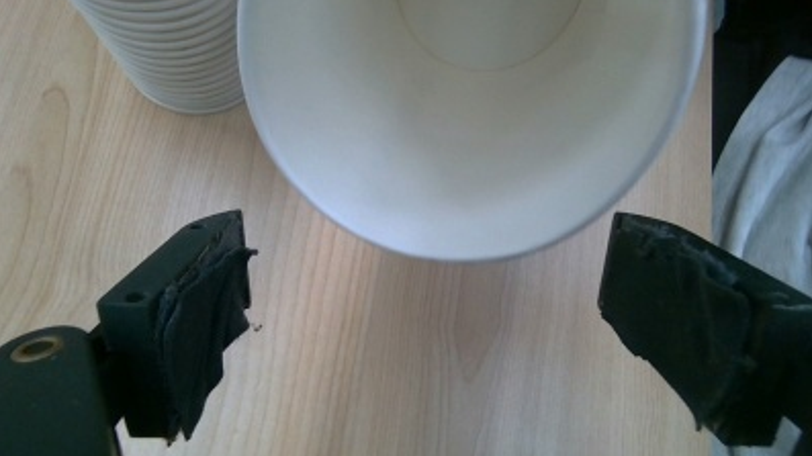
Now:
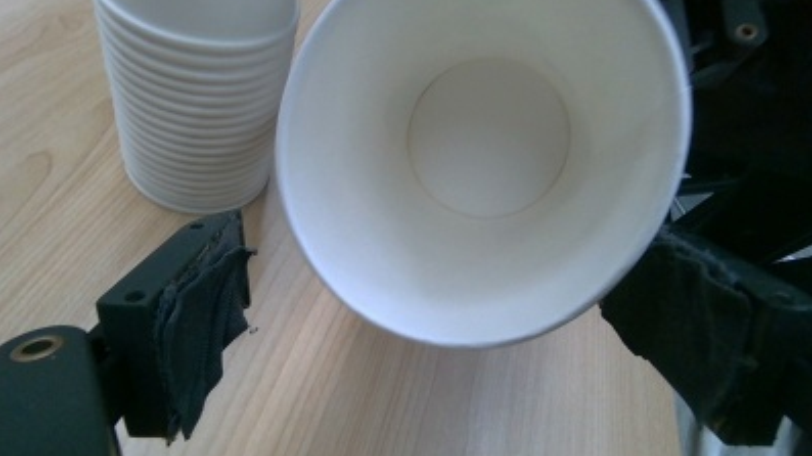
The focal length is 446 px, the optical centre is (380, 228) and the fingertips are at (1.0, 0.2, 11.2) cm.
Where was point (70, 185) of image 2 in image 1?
[92, 114]
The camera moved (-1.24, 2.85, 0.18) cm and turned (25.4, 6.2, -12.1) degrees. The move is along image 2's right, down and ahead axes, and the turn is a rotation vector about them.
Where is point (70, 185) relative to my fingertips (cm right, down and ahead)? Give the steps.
In image 1: (92, 114)
Lens distortion: small
Without the rotation = (92, 114) rotated by (-25.4, -6.2, 12.1) degrees = (44, 247)
Parallax in y = 247 - 185 = 62 px
Pixels from centre = 247 - 228 = 19 px
Depth = (focal length · move down - pixels from centre · move ahead) / parallax = (446 · 2.85 - 19 · 0.18) / 62 = (1271.1 - 3.42) / 62 = 1267.68 / 62 = 20.4 cm
Right of the camera ≈ -14.3 cm
Down from the camera ≈ -2.0 cm
From the fingertips = (right, down, depth) - fingertips = (-14.3, -2.0, 20.4) - (1.0, 0.2, 11.2) = (-15.3, -2.2, 9.2) cm
Between the fingers? no
